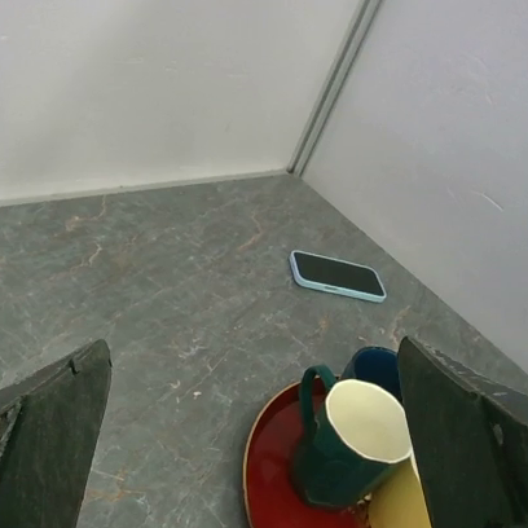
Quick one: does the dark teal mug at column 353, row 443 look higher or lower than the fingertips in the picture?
lower
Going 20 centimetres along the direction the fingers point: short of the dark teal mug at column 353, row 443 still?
nope
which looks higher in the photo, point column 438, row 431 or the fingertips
the fingertips
